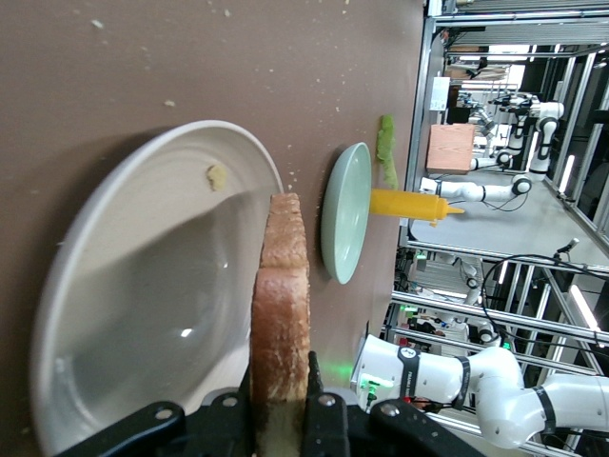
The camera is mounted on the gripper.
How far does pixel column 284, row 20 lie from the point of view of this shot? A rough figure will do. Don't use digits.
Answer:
thirty centimetres
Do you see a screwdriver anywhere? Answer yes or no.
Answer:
no
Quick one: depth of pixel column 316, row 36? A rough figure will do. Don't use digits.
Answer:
thirty-six centimetres
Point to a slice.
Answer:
column 283, row 286
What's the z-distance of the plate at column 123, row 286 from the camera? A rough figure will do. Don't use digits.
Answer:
seventeen centimetres
